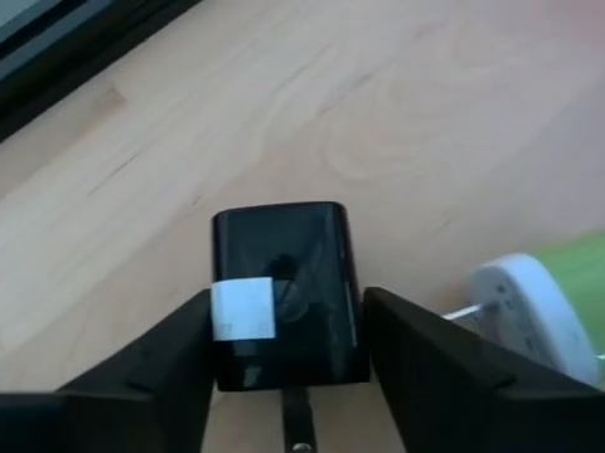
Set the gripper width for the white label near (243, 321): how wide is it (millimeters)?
Close to 13 millimeters.
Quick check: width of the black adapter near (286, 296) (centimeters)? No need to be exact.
3 centimeters or so.
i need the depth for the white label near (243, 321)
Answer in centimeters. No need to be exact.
It's roughly 9 centimeters from the lens.
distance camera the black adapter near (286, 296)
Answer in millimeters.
I'd say 89 millimeters.
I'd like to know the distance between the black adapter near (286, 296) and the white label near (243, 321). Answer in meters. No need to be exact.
It's about 0.01 meters.
